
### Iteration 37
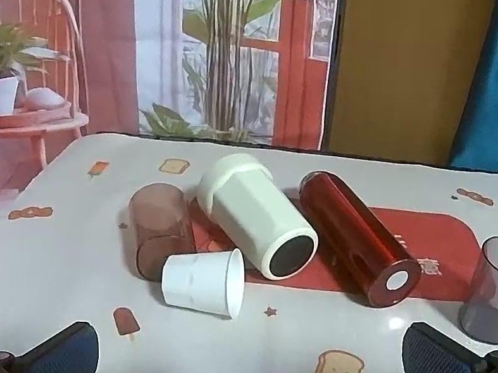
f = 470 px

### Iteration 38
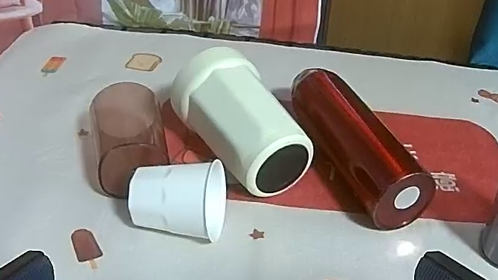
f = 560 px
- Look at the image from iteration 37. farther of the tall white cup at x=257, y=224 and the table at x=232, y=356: The tall white cup
